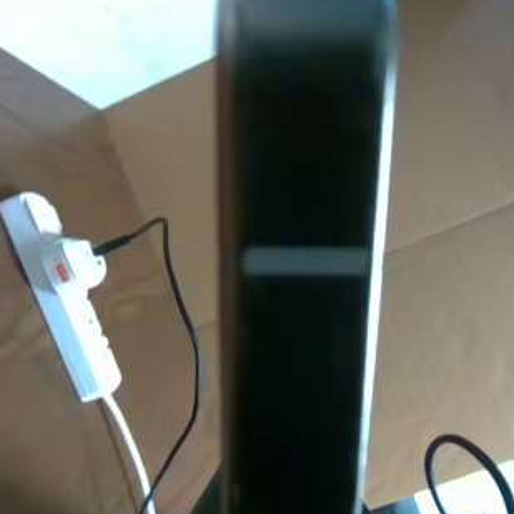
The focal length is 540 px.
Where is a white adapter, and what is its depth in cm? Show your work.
Position in the image: (64, 266)
Edges: (32, 191), (116, 387)
Size in the image = √((116 - 32)² + (387 - 191)²) = 213 px
True size ≈ 20.5 cm
Distance = focal length · true size / size in the image = 540 · 20.5 / 213 = 52.0 cm
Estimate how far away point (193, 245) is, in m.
0.928
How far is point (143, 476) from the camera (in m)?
0.540
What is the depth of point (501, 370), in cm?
88.7
